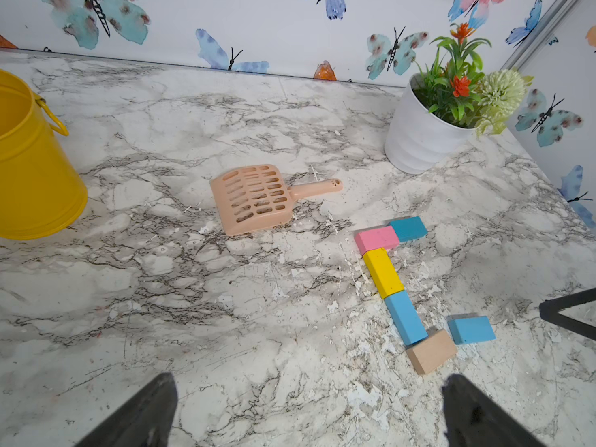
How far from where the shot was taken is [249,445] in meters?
0.244

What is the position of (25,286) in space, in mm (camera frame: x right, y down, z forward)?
(-260, 57, 269)

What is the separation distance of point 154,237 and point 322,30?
0.484 meters

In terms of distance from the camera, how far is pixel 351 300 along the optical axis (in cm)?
34.0

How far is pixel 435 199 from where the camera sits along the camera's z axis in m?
0.476

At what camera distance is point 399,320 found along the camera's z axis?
1.072 feet

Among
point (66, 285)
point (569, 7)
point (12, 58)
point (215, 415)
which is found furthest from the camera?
point (569, 7)

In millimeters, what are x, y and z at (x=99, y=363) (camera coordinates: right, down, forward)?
(-180, 119, 251)

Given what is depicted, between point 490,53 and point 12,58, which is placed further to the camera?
point 490,53

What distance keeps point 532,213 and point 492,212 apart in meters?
0.110

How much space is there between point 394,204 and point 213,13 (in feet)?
1.401

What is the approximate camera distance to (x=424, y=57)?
660 millimetres

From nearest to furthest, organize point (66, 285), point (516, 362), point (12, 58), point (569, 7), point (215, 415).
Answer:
point (215, 415) < point (66, 285) < point (516, 362) < point (12, 58) < point (569, 7)

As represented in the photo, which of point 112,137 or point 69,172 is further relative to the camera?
point 112,137

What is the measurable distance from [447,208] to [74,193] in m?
0.532

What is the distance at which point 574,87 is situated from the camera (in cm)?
62.5

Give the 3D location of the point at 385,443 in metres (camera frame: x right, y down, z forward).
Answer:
(0.090, 0.210, 0.269)

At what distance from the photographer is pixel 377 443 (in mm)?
268

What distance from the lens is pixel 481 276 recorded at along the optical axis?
41.2 cm

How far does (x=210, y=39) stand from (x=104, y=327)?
18.41 inches

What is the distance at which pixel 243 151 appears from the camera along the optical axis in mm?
422

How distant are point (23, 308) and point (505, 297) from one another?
590mm

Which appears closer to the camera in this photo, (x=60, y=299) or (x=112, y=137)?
(x=60, y=299)
